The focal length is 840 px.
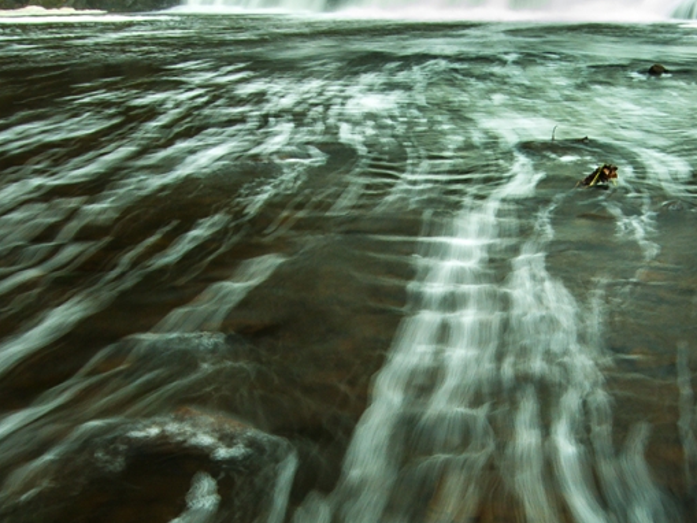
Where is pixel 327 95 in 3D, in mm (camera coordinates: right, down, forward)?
(-159, -1552, 7715)

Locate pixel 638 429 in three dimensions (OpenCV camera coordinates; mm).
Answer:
(751, 424, 2147)

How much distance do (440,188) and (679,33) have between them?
994 centimetres

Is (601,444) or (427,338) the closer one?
(601,444)

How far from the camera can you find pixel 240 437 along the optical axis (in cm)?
218

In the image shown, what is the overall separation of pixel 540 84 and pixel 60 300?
5.98 meters

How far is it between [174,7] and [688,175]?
18.0 meters

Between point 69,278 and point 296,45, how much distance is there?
9.13 m

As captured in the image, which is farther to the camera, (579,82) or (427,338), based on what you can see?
(579,82)

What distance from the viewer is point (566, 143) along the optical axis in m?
5.42

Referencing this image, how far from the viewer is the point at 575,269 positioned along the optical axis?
3.22 m

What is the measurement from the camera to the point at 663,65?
347 inches

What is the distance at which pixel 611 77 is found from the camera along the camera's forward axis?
838 centimetres

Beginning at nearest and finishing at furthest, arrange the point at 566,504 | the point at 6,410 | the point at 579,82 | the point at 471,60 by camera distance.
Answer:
the point at 566,504, the point at 6,410, the point at 579,82, the point at 471,60

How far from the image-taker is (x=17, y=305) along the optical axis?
310 cm

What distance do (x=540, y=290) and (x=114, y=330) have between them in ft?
4.85

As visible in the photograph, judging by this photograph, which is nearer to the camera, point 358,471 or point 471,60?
point 358,471

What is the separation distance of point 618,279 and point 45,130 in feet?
15.2

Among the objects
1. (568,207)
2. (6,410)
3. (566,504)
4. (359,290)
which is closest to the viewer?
(566,504)

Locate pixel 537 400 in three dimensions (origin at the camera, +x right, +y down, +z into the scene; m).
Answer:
(0.53, 0.38, 2.34)

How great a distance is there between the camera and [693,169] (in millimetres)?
4724

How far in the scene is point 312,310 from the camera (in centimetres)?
294

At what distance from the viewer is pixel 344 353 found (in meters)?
2.62
